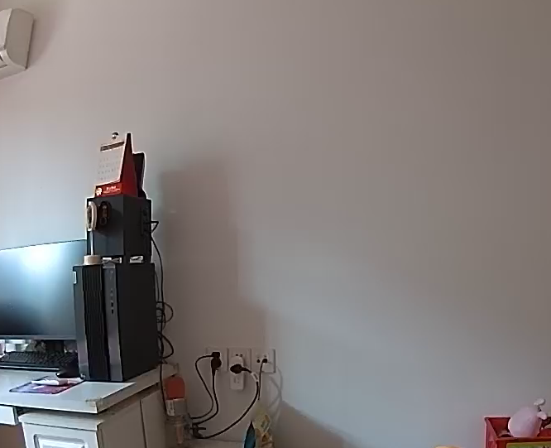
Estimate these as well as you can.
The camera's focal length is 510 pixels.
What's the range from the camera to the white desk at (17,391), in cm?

~140 centimetres

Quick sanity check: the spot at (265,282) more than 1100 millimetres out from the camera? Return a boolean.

true

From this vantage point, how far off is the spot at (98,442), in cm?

~126 centimetres

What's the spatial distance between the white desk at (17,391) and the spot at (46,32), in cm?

~164 centimetres

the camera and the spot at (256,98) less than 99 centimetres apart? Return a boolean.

false

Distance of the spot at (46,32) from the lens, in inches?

~85 inches

